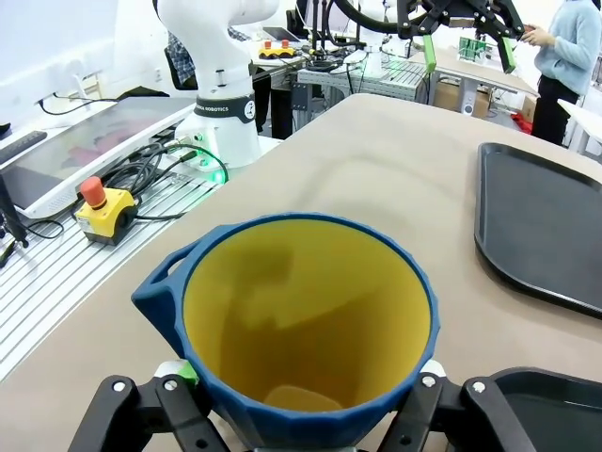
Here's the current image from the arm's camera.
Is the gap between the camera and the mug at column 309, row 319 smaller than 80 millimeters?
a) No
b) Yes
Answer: a
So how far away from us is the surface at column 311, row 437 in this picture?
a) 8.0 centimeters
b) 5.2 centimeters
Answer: a
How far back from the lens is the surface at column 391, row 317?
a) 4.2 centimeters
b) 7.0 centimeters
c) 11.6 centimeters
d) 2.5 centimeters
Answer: c
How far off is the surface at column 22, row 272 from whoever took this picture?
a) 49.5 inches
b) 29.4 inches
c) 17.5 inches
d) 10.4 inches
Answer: c
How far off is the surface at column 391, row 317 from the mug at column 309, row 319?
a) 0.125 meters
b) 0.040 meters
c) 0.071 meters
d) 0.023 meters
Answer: b
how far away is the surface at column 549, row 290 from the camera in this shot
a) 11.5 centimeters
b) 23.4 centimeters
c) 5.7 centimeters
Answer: b
